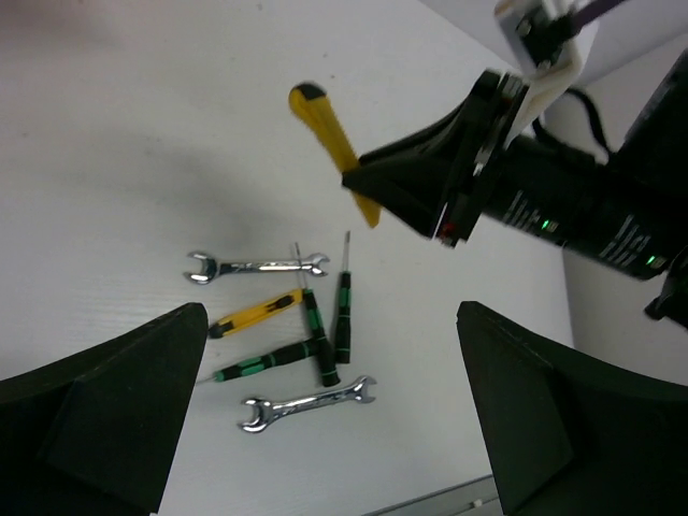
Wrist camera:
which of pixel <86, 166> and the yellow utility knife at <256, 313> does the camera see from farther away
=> It's the yellow utility knife at <256, 313>.
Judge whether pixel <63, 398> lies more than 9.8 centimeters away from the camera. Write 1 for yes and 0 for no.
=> 0
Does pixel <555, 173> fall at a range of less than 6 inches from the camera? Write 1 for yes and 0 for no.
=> 0
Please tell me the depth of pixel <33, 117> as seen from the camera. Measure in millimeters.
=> Somewhere near 310 millimeters.
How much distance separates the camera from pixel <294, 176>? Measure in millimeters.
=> I'd estimate 445 millimeters.
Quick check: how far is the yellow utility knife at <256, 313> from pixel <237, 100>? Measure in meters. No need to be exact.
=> About 0.21 meters apart.
